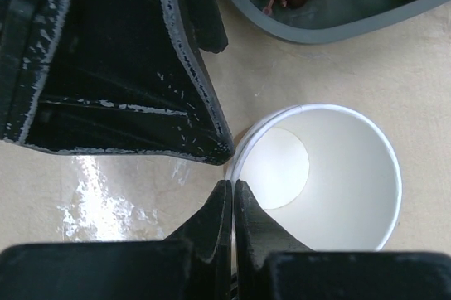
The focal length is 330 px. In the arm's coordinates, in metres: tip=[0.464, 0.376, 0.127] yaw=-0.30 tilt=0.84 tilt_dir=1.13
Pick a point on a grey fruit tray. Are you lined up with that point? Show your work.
Grey fruit tray: at (367, 2)
Where the gripper would land, going straight down: (214, 165)
Gap right in the picture ≈ 0.120 m
Gap up in the picture ≈ 0.126 m
Picture right, in the arm's axes = (cos(yaw), sin(yaw)) = (cos(-0.30), sin(-0.30)) = (0.955, -0.296)
Picture up, in the arm's axes = (-sin(yaw), cos(yaw)) = (0.296, 0.955)
Move = gap right × picture right + gap up × picture up = 0.120 × (0.955, -0.296) + 0.126 × (0.296, 0.955) = (0.152, 0.085) m
New position = tip + move = (0.464, 0.376) + (0.152, 0.085) = (0.616, 0.461) m
Distance to move = √(0.152² + 0.085²) = 0.174 m
Lined up (within 0.02 m)? 0.174 ≥ 0.02, so no
